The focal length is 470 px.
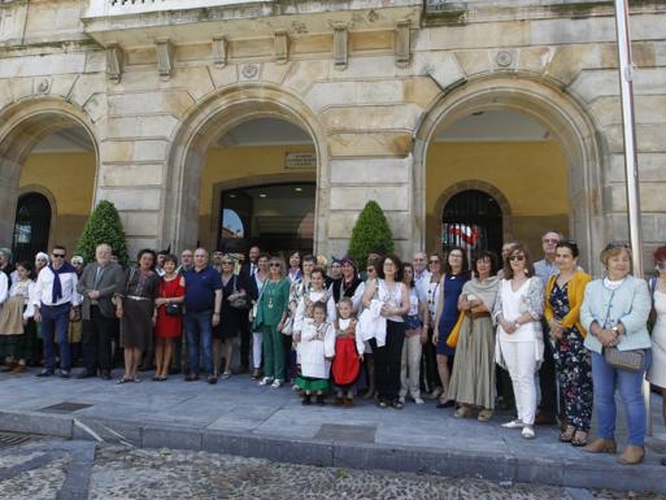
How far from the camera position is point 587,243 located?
8.49m

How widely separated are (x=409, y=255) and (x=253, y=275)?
278 cm

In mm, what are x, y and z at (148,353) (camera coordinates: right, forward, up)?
(-3113, 7846, -1753)

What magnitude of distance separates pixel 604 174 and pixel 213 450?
7.71 metres

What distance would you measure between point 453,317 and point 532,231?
7890 mm

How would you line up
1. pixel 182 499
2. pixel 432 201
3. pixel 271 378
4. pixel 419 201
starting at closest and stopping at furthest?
1. pixel 182 499
2. pixel 271 378
3. pixel 419 201
4. pixel 432 201

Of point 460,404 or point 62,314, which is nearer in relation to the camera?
point 460,404

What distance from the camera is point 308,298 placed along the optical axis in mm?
6041

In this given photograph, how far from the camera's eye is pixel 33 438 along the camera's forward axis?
453cm

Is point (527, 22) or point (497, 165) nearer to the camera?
point (527, 22)

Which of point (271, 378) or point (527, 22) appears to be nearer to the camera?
point (271, 378)

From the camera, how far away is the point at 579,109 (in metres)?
8.53

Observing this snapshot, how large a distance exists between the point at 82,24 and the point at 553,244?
33.9 feet

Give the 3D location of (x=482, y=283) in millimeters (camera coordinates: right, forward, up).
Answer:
(1664, 5280, -377)

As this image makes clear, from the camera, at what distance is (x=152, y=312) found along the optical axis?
6.92 m

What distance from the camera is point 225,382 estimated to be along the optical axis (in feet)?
22.6

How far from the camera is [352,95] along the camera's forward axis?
896cm

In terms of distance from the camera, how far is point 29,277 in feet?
25.7

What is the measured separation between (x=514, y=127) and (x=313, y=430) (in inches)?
406

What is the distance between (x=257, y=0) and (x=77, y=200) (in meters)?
9.59

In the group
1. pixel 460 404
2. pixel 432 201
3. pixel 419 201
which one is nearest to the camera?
pixel 460 404

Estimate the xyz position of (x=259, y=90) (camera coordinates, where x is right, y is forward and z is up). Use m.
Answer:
(-1.49, 9.41, 3.21)

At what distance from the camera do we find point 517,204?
41.8ft
